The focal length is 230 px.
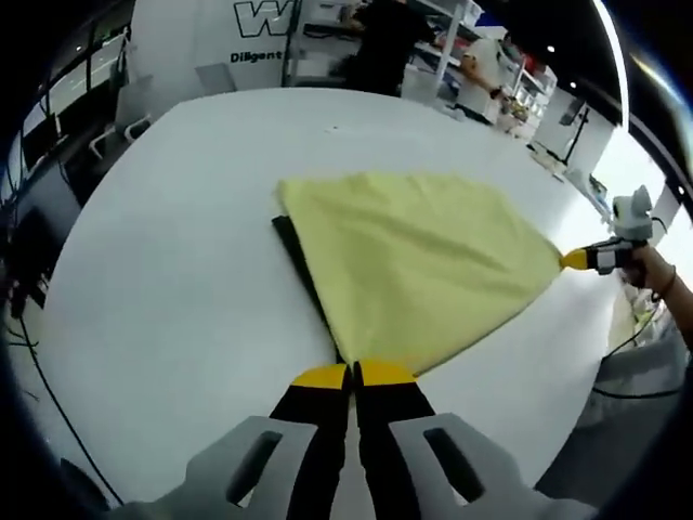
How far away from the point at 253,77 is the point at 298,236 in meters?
2.532

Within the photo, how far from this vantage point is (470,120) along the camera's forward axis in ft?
3.402

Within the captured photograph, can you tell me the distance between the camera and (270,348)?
13.1cm

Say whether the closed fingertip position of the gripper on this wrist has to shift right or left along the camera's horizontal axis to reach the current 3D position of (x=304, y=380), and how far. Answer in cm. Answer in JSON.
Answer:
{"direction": "left", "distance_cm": 1.8}

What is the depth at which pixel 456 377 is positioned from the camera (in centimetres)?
13.5

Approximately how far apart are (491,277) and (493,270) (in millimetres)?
12

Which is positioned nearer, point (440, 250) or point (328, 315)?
point (328, 315)

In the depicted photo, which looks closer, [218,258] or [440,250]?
[218,258]

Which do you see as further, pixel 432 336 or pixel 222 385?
pixel 432 336

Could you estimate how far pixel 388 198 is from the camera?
0.793 feet

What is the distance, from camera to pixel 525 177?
536mm

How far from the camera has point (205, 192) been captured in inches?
8.58

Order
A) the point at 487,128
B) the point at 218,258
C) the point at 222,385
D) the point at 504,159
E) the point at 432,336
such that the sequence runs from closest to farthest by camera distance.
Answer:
1. the point at 222,385
2. the point at 432,336
3. the point at 218,258
4. the point at 504,159
5. the point at 487,128

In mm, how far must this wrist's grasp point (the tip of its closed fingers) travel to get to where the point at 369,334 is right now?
20

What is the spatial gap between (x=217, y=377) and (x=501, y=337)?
0.720 ft

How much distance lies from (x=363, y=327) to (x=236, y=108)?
2.090 ft

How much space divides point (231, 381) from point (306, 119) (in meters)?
0.488

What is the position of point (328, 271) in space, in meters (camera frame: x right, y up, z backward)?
(-0.017, -0.008, -0.168)

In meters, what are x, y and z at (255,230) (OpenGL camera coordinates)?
(-0.087, 0.027, -0.193)

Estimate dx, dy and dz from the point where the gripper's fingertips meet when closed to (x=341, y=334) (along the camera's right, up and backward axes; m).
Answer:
(-0.004, 0.005, -0.013)

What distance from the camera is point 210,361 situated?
0.379 ft

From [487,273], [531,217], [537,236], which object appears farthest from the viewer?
[531,217]

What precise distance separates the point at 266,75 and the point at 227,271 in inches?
100.96

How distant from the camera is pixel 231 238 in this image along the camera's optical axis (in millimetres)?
181

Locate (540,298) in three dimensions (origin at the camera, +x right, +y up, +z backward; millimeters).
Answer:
(220, -45, -199)

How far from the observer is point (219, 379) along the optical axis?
0.110m

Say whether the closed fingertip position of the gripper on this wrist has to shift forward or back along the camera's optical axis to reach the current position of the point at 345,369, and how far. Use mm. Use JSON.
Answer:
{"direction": "back", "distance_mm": 22}
